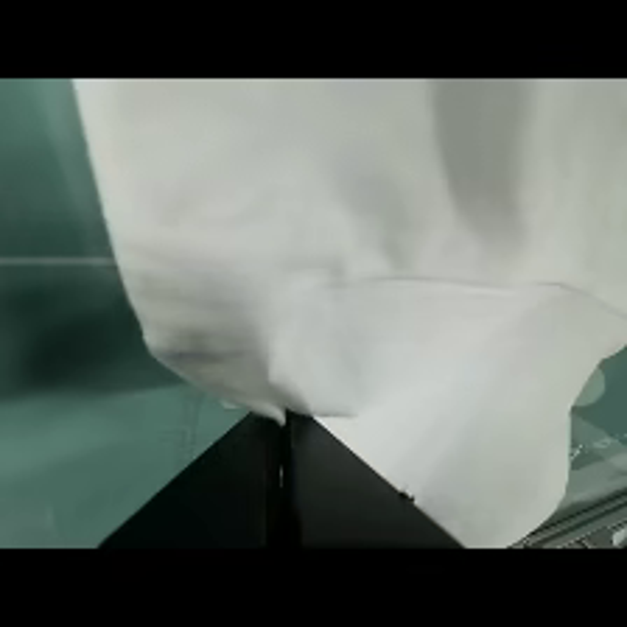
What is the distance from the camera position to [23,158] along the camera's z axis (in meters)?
0.112

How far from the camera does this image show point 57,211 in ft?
0.394

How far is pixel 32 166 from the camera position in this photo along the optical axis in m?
0.113

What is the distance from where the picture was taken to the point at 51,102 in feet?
0.356

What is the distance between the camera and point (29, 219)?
11.8 centimetres

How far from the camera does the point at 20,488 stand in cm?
15.7

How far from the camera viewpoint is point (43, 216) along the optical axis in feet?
0.392
